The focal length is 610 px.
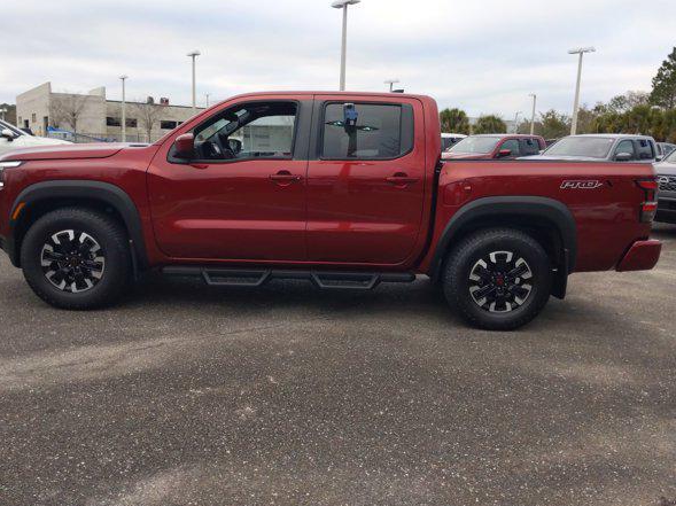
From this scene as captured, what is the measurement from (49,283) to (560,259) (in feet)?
13.4

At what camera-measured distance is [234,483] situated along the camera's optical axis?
2615 millimetres

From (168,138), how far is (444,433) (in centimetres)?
319

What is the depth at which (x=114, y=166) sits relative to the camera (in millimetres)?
4806

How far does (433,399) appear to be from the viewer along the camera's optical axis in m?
3.50

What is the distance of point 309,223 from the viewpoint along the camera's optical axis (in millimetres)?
4773

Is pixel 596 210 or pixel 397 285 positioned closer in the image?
pixel 596 210

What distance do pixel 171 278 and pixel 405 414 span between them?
3.66 metres

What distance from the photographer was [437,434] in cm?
310

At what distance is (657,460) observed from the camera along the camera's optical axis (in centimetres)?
292

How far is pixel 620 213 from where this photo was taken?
15.3ft

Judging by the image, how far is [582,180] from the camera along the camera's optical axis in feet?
15.1

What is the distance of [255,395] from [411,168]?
2181 millimetres

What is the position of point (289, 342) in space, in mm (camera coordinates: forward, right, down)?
(4372, -346, 641)

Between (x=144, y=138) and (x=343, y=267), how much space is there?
59.4 meters

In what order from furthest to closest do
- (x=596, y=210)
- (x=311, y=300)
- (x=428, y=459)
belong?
(x=311, y=300) > (x=596, y=210) > (x=428, y=459)

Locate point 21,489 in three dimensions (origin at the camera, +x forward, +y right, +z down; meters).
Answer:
(2.52, -1.31, 0.98)

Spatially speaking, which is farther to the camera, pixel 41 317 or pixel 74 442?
pixel 41 317

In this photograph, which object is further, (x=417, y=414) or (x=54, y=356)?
(x=54, y=356)

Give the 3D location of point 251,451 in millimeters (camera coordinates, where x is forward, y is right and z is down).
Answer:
(2879, -406, 936)

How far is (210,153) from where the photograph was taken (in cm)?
494

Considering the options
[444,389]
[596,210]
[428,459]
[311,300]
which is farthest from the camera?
[311,300]

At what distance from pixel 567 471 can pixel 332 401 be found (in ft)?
4.14
